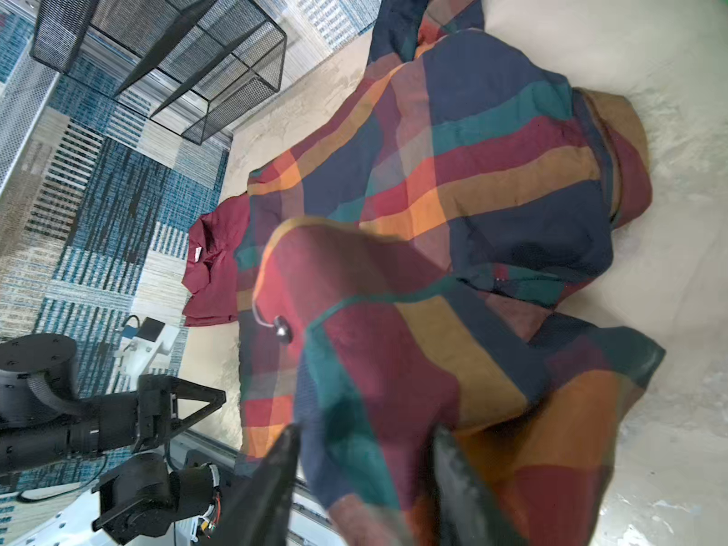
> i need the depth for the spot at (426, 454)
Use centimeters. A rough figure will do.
8 cm
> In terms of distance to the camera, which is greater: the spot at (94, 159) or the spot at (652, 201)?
The spot at (94, 159)
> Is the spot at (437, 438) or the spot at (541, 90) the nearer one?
The spot at (437, 438)
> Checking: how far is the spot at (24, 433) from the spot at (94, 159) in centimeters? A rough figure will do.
61 cm
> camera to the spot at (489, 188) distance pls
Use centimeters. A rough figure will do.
29 cm
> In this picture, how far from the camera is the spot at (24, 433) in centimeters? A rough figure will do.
29 cm
